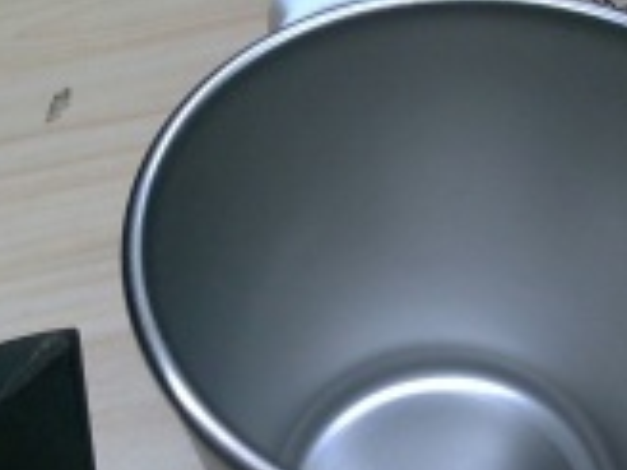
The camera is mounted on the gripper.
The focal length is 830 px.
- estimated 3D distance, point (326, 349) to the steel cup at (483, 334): 3 centimeters
